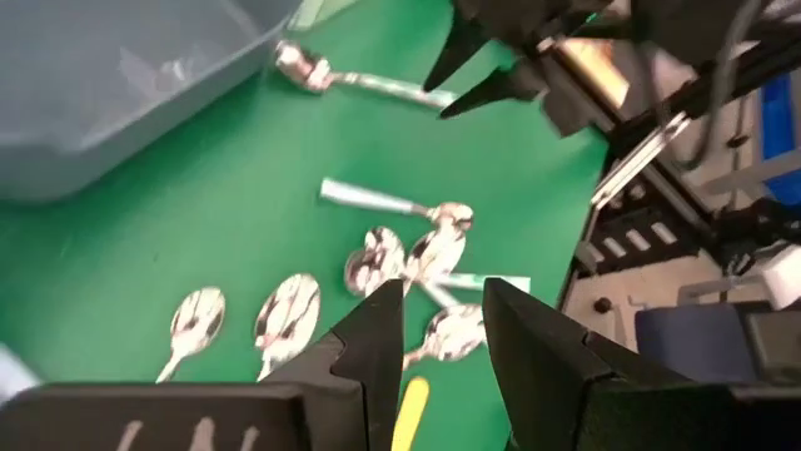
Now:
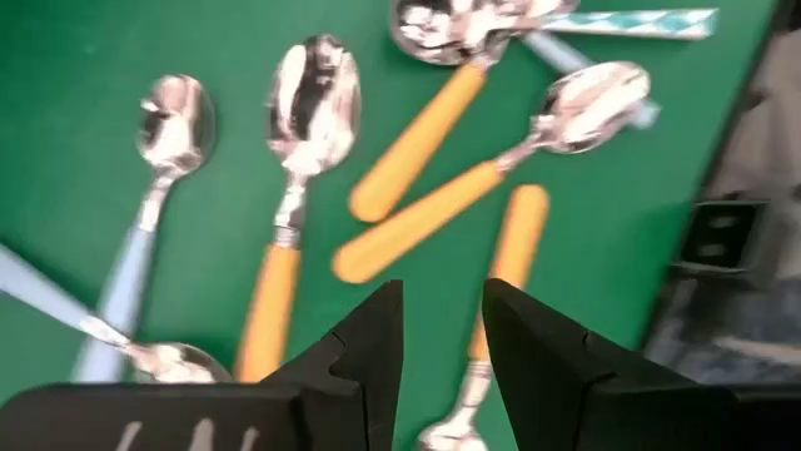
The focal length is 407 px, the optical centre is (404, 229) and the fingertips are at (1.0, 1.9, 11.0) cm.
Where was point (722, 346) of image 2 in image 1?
out of view
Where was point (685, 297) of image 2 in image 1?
out of view
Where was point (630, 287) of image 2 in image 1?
[481, 449]
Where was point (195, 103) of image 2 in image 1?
[217, 310]
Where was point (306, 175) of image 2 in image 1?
[273, 361]
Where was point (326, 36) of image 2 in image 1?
[307, 274]
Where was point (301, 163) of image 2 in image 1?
[273, 353]
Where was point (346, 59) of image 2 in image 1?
[316, 295]
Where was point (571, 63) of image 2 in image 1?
[448, 302]
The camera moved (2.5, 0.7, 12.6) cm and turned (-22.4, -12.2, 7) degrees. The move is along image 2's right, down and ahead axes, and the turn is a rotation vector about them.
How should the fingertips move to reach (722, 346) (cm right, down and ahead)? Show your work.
In image 1: out of view, so can't triangulate
Estimated depth ≈ 22.0 cm
Right of the camera ≈ 17.5 cm
Down from the camera ≈ 6.4 cm
From the fingertips = (right, down, depth) - fingertips = (17.5, 6.4, 22.0) - (1.0, 1.9, 11.0) = (16.5, 4.5, 11.0) cm
Would the fingertips close on that exact spot? no
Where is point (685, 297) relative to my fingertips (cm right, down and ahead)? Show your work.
In image 1: out of view, so can't triangulate
Estimated depth ≈ 23.8 cm
Right of the camera ≈ 16.7 cm
Down from the camera ≈ 4.0 cm
From the fingertips = (right, down, depth) - fingertips = (16.7, 4.0, 23.8) - (1.0, 1.9, 11.0) = (15.7, 2.1, 12.8) cm
Would the fingertips close on that exact spot? no
